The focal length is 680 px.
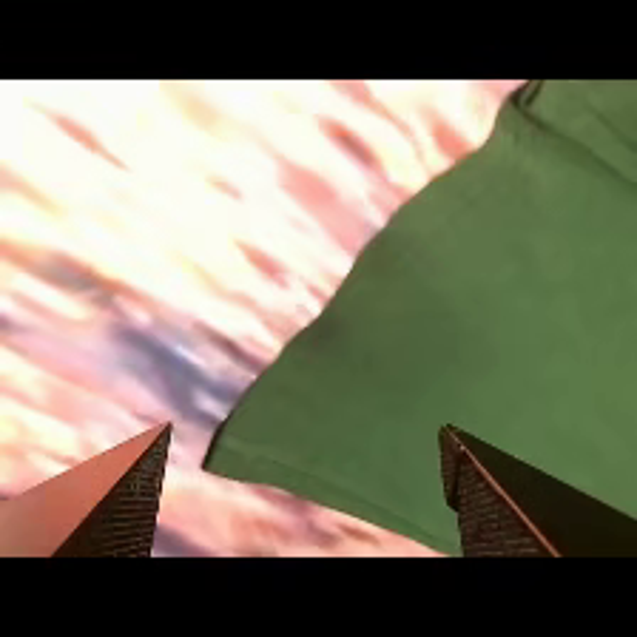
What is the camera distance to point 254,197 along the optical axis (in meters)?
0.239

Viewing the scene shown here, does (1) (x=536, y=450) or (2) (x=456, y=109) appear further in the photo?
(1) (x=536, y=450)

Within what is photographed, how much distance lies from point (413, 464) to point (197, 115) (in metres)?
0.190

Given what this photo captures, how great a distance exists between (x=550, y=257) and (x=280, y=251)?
0.124 meters

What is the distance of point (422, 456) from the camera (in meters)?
0.324

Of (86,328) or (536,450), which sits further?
(536,450)

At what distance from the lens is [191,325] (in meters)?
0.252

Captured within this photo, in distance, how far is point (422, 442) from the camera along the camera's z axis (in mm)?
320

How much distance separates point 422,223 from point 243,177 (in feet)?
0.247

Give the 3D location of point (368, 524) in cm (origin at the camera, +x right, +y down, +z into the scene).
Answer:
(3.5, 9.5, 33.2)

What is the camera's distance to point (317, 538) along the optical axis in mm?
325

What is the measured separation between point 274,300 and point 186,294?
0.034 meters

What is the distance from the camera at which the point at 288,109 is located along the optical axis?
230mm

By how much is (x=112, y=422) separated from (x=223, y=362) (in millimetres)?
47

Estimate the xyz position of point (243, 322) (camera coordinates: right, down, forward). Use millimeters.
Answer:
(-20, -3, 259)

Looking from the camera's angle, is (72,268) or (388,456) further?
(388,456)

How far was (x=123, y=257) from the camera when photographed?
0.233 m

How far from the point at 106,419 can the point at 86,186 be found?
0.089m

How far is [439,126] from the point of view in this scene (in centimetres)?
25.1

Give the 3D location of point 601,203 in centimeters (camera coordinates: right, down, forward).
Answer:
(13.0, -5.4, 29.2)

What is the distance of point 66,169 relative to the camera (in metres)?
0.215
